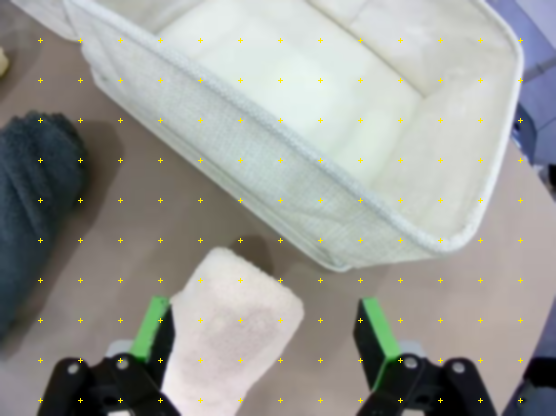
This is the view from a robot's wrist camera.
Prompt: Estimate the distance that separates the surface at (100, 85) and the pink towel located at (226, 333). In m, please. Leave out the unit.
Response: 0.216

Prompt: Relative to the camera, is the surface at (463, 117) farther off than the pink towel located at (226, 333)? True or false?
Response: True.

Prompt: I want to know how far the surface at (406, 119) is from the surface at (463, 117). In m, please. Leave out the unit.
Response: 0.082

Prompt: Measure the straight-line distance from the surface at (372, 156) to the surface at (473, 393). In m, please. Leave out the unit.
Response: 0.228

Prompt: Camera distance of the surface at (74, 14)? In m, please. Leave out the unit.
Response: 0.136

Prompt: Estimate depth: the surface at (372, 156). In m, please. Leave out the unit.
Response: 0.276

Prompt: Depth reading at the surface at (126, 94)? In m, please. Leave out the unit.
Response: 0.205

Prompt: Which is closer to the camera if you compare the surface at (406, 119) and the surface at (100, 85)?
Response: surface at (100, 85)

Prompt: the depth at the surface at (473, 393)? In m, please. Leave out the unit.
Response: 0.072

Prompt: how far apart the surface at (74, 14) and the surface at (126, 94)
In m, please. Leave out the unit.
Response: 0.075

